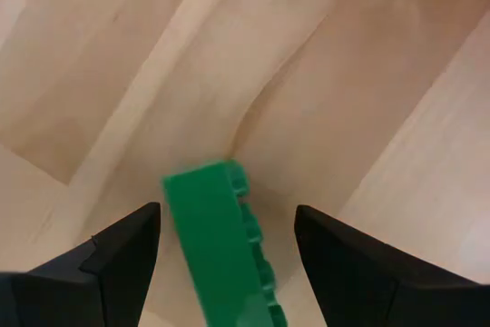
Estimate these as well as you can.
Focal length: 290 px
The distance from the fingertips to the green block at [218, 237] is 0.9 cm.
